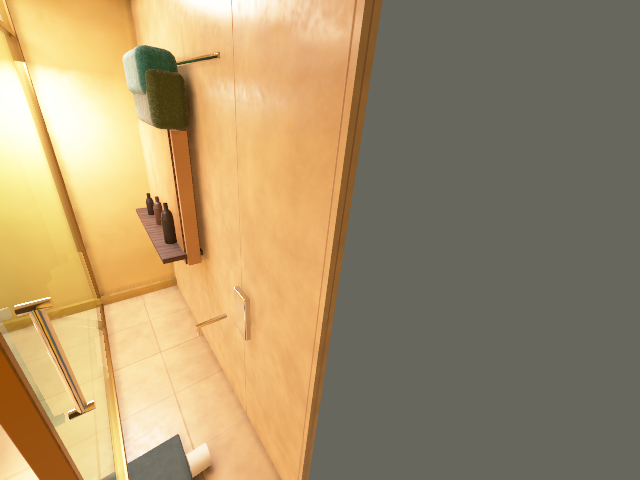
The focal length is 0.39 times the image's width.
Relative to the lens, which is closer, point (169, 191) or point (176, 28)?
point (176, 28)

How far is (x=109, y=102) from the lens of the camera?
212.4 centimetres

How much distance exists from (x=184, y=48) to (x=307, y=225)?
3.980 feet

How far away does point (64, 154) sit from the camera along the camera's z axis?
207.8 cm

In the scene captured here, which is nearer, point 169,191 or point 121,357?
point 169,191

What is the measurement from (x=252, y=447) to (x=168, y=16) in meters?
2.533

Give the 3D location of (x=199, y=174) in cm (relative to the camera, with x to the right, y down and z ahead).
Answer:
(-70.5, -38.3, 155.0)

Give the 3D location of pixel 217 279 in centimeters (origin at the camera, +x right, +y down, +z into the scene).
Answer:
(-66.4, 25.6, 171.6)

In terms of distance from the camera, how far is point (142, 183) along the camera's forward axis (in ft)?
8.143

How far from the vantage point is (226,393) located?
196.5 cm

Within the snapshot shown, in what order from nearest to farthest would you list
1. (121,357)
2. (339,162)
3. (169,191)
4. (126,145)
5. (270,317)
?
(339,162), (270,317), (169,191), (121,357), (126,145)

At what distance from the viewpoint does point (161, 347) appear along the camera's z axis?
226.9 centimetres

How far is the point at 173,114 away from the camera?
4.414ft

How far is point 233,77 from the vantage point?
0.987 m

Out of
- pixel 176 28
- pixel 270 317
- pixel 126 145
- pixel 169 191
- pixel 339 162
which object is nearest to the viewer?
pixel 339 162

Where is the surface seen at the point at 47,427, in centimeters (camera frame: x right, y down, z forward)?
(-61.8, 42.5, 60.0)

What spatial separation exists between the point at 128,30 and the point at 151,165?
1073mm

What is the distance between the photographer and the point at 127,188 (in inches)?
95.41

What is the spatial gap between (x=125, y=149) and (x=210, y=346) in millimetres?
1872

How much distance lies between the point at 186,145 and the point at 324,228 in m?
1.135

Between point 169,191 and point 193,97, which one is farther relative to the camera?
point 169,191

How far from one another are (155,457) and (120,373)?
0.772 meters

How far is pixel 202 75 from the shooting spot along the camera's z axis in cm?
121.0
